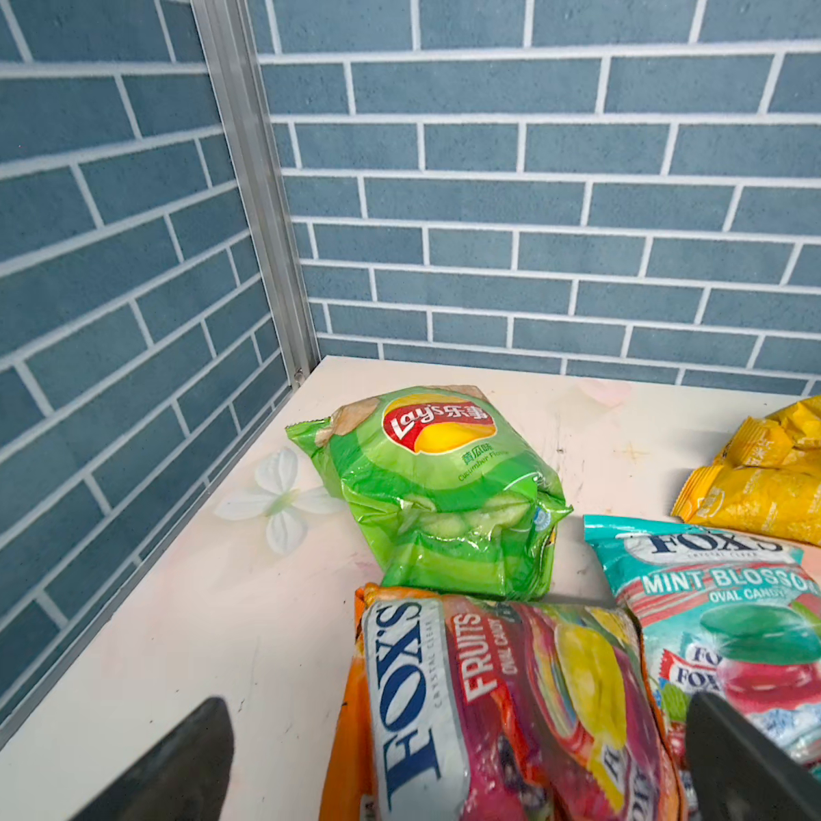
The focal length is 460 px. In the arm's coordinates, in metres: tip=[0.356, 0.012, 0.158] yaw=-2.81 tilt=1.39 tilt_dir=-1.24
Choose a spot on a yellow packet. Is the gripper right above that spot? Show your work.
Yellow packet: pixel (790, 480)
Going straight down, the gripper lands at: (448, 802)
Error right in the picture ≈ 0.215 m
Error up in the picture ≈ 0.173 m
Picture right, in the arm's axes = (cos(yaw), sin(yaw)) = (cos(-2.81), sin(-2.81)) = (-0.946, -0.326)
Picture up, in the arm's axes = (-sin(yaw), cos(yaw)) = (0.326, -0.946)
Move = error right * picture right + error up * picture up = 0.215 * (-0.946, -0.326) + 0.173 * (0.326, -0.946) = (-0.147, -0.234) m
Goal = tip + move = (0.356, 0.012) + (-0.147, -0.234) = (0.209, -0.222) m
Distance to move = sqrt((-0.147)^2 + (-0.234)^2) = 0.276 m
Lined up (within 0.02 m)? 0.276 >= 0.02, so no
